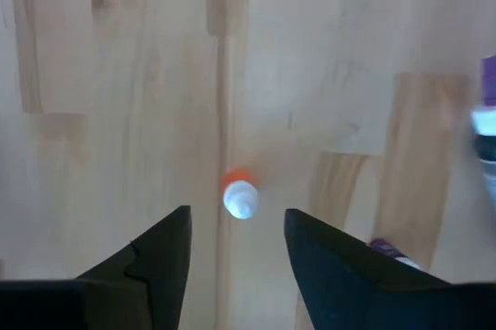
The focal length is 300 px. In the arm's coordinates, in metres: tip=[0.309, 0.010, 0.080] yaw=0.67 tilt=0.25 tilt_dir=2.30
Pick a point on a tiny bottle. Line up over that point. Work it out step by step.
Tiny bottle: at (241, 192)
Going straight down, the gripper lands at: (233, 198)
Gap right in the picture ~ 0.004 m
Gap up in the picture ~ 0.002 m
Picture right, in the arm's axes = (cos(yaw), sin(yaw)) = (cos(0.67), sin(0.67)) = (0.784, 0.621)
Picture up, in the arm's axes = (-sin(yaw), cos(yaw)) = (-0.621, 0.784)
Move = gap right * picture right + gap up * picture up = 0.004 * (0.784, 0.621) + 0.002 * (-0.621, 0.784) = (0.002, 0.004) m
New position = tip + move = (0.309, 0.010) + (0.002, 0.004) = (0.311, 0.014) m
Distance to move = sqrt(0.002**2 + 0.004**2) = 0.004 m
Lined up before the move (within 0.02 m)? 0.004 < 0.02, so yes
